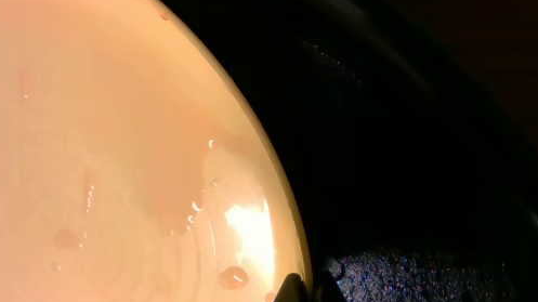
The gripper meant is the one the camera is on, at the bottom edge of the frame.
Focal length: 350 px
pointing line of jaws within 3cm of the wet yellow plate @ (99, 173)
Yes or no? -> No.
